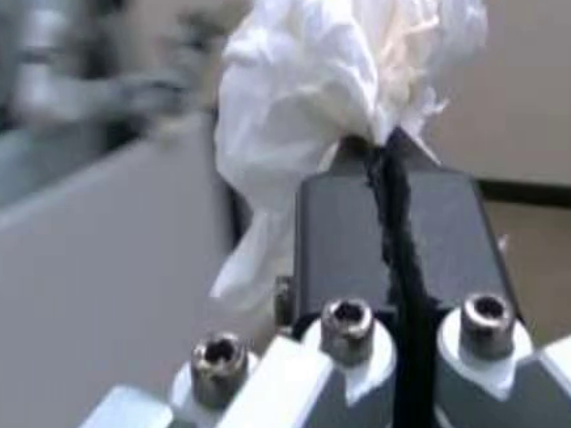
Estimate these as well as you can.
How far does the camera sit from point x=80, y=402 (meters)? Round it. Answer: Around 1.2 m
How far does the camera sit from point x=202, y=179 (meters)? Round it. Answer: Around 1.4 m
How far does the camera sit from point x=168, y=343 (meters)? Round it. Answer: Around 1.3 m
